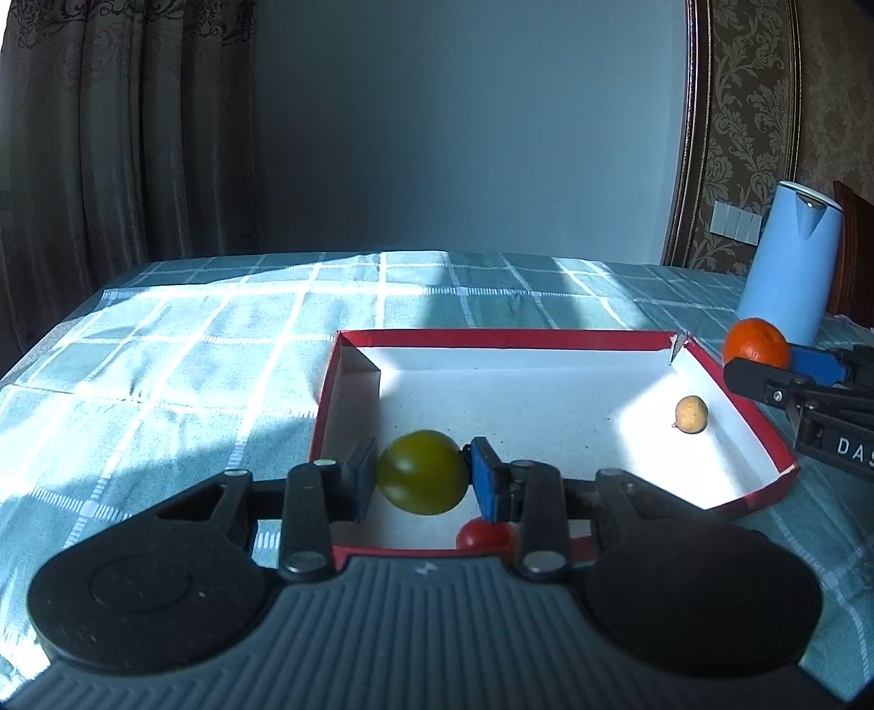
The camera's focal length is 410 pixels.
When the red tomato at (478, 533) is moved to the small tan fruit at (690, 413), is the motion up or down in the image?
up
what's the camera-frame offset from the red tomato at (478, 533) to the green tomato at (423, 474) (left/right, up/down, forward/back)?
left by 2.4cm, up by 4.1cm, back by 3.6cm
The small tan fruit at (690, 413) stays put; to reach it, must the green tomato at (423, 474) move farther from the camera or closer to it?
farther
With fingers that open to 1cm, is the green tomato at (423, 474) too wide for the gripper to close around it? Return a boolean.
true
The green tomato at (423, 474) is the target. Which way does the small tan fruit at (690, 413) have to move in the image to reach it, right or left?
left
